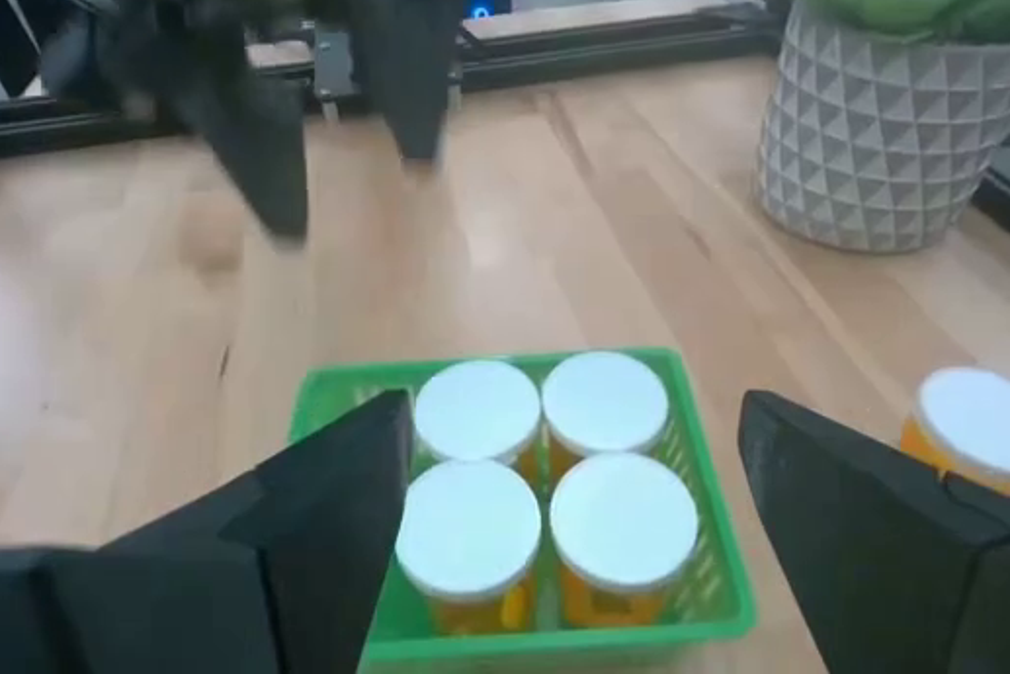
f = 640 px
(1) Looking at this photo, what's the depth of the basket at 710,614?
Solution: About 193 mm.
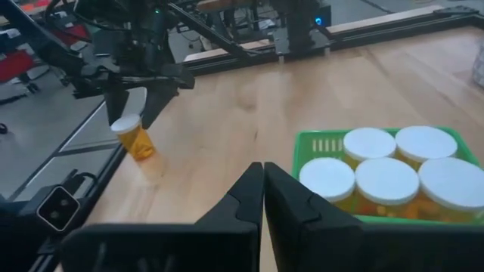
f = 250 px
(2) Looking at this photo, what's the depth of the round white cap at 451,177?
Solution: About 183 mm.
